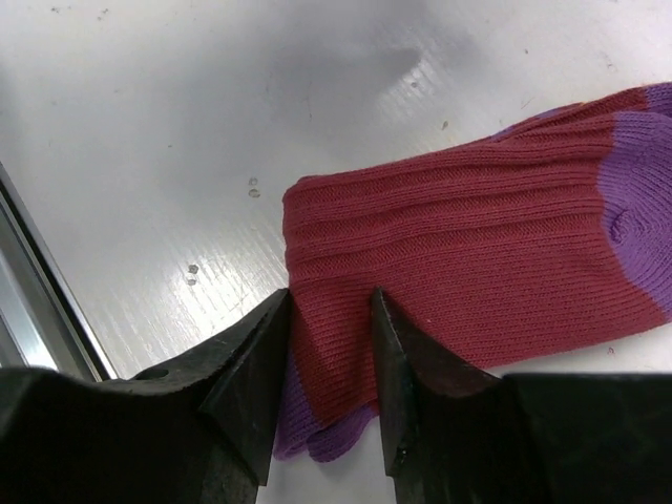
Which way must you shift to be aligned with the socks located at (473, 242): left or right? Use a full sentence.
The lateral correction needed for the socks located at (473, 242) is to the right.
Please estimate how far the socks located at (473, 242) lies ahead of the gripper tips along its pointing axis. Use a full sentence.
Ignoring sideways offset, the socks located at (473, 242) are ahead of the fingertips along the gripper's axis by 0.9 centimetres.
